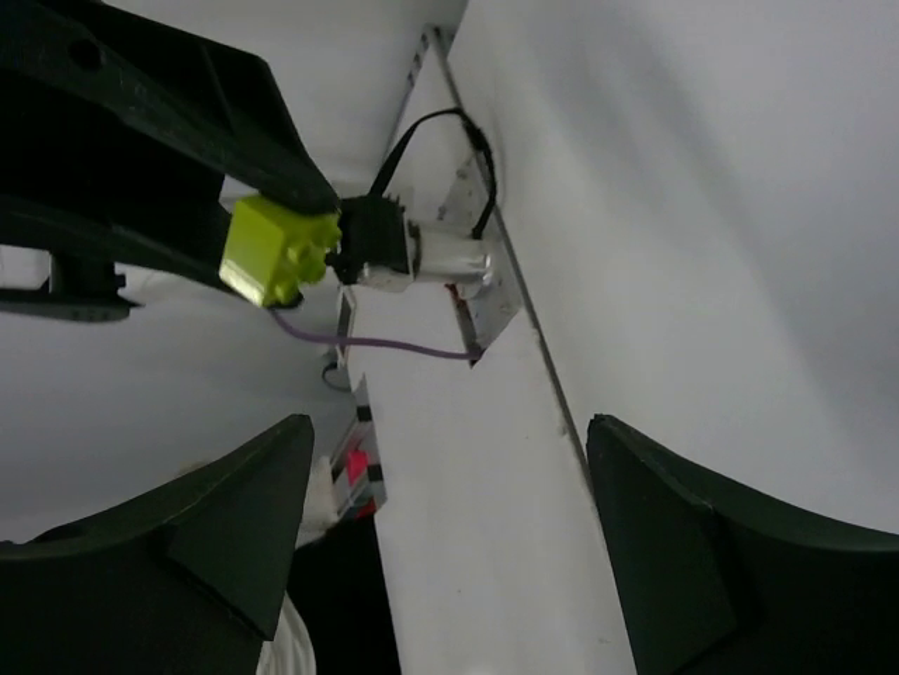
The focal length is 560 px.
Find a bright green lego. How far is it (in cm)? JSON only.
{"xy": [276, 246], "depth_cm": 17.2}
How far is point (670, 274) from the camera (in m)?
0.369
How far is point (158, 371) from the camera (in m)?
1.271
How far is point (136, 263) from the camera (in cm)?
19.4
